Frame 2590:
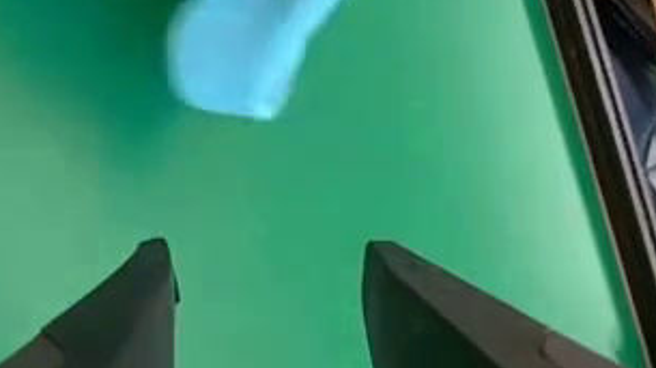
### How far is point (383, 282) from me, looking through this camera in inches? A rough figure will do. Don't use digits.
four inches

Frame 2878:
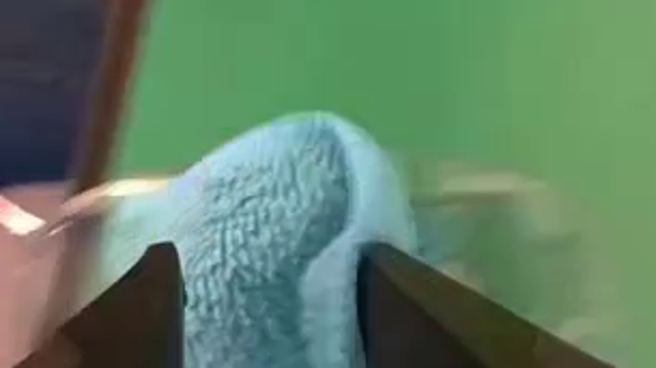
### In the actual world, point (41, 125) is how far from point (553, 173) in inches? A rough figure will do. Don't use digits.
fourteen inches

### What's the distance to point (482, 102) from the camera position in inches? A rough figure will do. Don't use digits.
eleven inches

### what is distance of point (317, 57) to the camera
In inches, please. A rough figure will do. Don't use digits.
twelve inches

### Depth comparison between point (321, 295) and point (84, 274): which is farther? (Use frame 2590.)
point (321, 295)

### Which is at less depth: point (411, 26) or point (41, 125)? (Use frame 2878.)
point (411, 26)

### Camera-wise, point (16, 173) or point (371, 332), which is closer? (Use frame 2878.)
point (371, 332)

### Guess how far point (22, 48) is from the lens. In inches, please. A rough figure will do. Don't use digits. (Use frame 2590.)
twelve inches

